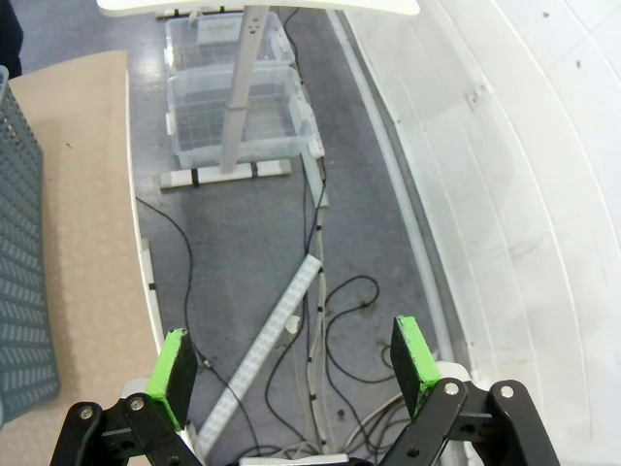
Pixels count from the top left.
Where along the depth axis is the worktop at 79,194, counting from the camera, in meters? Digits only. 0.31
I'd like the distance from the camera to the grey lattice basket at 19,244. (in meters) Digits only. 0.23
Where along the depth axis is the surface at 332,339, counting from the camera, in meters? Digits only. 1.22
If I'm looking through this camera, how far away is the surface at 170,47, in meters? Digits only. 1.31
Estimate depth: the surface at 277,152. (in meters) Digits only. 1.33
